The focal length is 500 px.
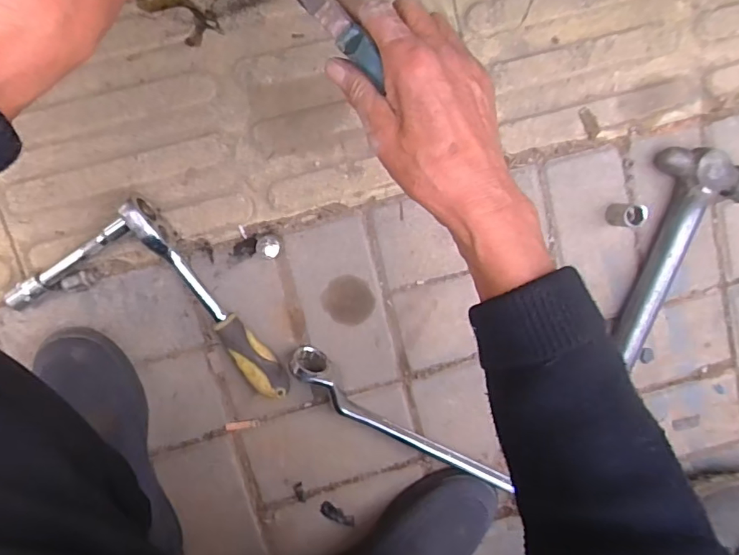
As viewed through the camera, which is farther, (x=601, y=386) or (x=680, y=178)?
(x=680, y=178)

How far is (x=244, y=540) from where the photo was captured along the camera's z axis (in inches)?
22.32

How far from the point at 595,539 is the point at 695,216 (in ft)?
1.396

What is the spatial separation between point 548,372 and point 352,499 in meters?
0.400

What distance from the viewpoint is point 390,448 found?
575mm

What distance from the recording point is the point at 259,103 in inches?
19.95

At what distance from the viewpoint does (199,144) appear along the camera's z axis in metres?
0.506

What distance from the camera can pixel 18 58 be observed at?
0.157m

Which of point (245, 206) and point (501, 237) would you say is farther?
point (245, 206)

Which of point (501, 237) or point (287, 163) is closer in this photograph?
point (501, 237)

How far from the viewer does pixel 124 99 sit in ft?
1.614

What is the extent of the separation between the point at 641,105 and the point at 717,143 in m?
0.102

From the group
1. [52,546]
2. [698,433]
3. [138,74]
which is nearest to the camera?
[52,546]

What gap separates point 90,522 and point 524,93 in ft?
1.749

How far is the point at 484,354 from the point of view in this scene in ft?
0.970

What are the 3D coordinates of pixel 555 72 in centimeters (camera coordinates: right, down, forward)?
(20.1, -22.2, 53.8)

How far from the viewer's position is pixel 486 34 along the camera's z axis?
0.527 metres

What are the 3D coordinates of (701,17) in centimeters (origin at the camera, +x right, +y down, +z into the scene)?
(36.6, -28.7, 55.0)

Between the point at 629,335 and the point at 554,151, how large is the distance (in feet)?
0.728

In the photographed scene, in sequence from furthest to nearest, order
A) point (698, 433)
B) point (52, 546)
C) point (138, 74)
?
point (698, 433)
point (138, 74)
point (52, 546)

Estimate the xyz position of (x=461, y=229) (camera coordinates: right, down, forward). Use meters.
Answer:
(0.051, -0.026, 0.276)

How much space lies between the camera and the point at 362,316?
1.812 ft

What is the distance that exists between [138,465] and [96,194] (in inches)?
10.93
